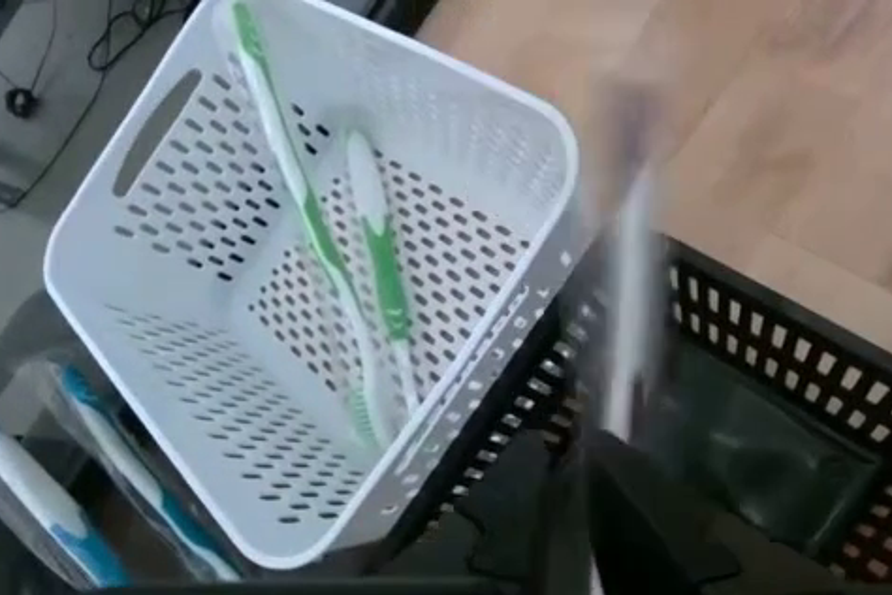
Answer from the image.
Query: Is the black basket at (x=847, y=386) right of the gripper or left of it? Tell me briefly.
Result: right
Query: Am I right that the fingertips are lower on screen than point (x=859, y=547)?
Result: No.
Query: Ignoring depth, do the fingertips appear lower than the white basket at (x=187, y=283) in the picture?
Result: Yes.
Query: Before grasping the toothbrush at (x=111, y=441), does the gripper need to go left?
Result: yes
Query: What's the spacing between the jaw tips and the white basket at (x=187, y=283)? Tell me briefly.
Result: About 245 millimetres straight-line.
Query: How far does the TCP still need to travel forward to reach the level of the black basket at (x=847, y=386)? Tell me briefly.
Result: Around 55 millimetres forward.
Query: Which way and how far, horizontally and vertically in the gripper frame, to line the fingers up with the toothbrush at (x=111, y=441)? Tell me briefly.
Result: Go 178 millimetres left and 71 millimetres down.
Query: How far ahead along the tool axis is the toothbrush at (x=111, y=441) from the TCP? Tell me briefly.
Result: 131 millimetres forward.
